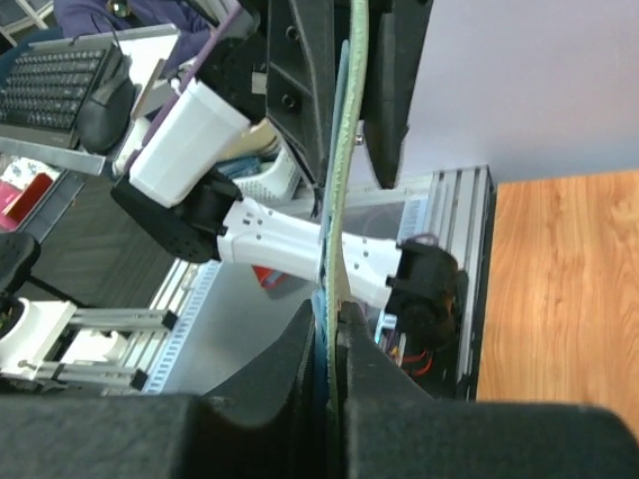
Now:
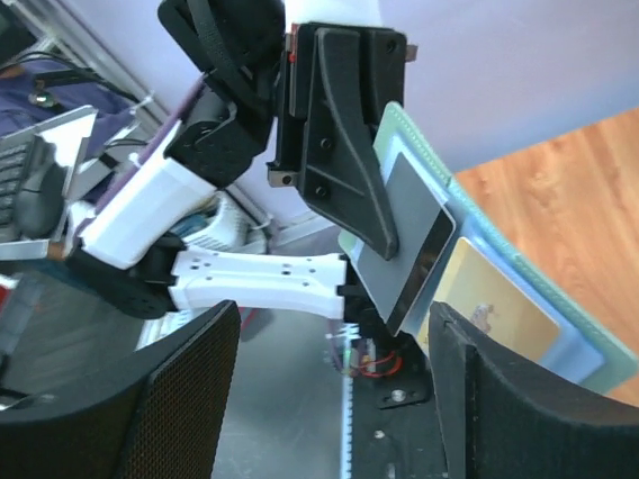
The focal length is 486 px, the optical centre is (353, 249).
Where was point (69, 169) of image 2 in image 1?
[139, 88]
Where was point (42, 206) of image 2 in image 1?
[106, 121]
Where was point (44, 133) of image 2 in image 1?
[122, 43]
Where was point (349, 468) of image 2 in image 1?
hidden
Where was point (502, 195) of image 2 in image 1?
[577, 216]
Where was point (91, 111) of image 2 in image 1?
[174, 32]
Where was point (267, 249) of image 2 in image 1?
[314, 209]
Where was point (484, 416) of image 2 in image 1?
on the gripper
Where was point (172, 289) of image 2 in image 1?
[220, 239]
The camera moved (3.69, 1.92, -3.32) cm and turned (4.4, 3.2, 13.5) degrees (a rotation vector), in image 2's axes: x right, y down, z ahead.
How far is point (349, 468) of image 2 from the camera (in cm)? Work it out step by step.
In image 1: hidden, so can't triangulate
Depth ≈ 56.8 cm
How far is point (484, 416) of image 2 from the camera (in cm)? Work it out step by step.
In image 1: it moves with the camera, so can't triangulate
Depth ≈ 8.8 cm
